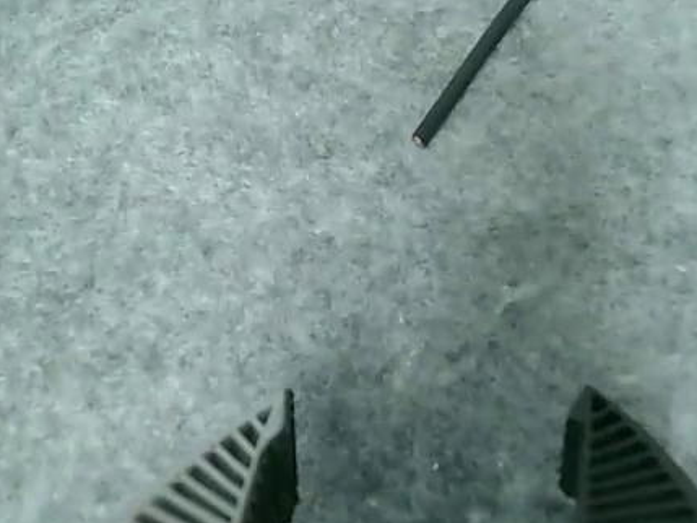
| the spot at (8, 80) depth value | 18.0 centimetres |
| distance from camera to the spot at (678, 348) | 15.5 centimetres |
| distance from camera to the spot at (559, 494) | 14.6 centimetres |
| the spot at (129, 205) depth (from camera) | 16.9 centimetres |
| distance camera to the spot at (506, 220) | 16.6 centimetres |
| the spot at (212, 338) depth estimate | 15.8 centimetres |
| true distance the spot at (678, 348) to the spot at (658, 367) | 0.6 centimetres |
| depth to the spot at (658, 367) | 15.4 centimetres |
